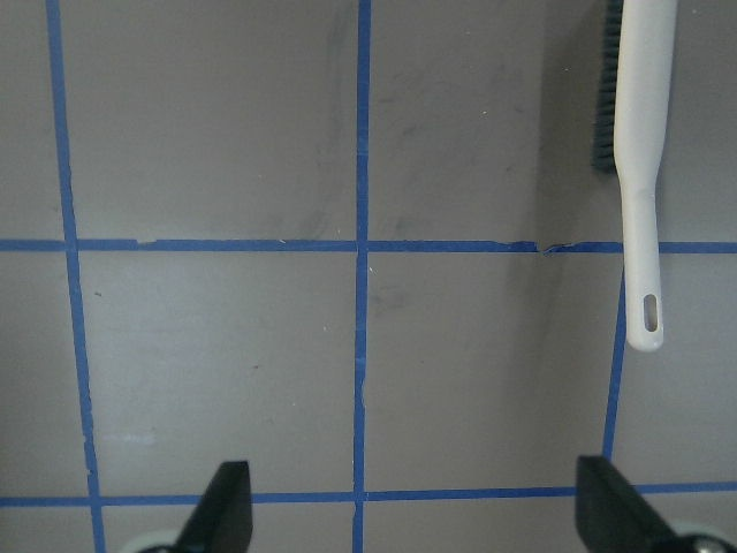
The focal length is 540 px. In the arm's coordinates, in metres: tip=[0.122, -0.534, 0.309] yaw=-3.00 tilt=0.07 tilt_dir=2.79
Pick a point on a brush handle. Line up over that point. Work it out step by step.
Brush handle: pixel (648, 20)
Going straight down, the gripper lands at: (366, 297)
Offset right in the image ≈ 0.208 m
Offset up in the image ≈ 0.208 m
Image right, in the arm's axes = (cos(yaw), sin(yaw)) = (cos(-3.00), sin(-3.00)) = (-0.990, -0.141)
Image up, in the arm's axes = (-sin(yaw), cos(yaw)) = (0.141, -0.990)
Move = offset right × image right + offset up × image up = 0.208 × (-0.990, -0.141) + 0.208 × (0.141, -0.990) = (-0.177, -0.235) m
Target = tip + move = (0.122, -0.534) + (-0.177, -0.235) = (-0.055, -0.769) m
Distance to move = √((-0.177)² + (-0.235)²) = 0.294 m
Lined up already (within 0.02 m)? 0.294 ≥ 0.02, so no
